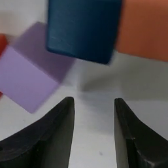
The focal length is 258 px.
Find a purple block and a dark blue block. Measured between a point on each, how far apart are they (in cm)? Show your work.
Purple block: pixel (28, 72), depth ≈ 11.8 cm
Dark blue block: pixel (84, 17), depth ≈ 10.0 cm
Difference across the image ≈ 3.5 cm
Depth difference = 11.8 - 10.0 = 1.8 cm
Total distance = √(difference across the image² + depth difference²) = √(3.5² + 1.8²) = 3.9 cm
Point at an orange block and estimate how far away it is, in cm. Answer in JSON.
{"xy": [163, 14], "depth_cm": 9.3}
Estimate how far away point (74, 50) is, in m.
0.109
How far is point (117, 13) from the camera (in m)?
0.097
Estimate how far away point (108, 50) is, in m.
0.106
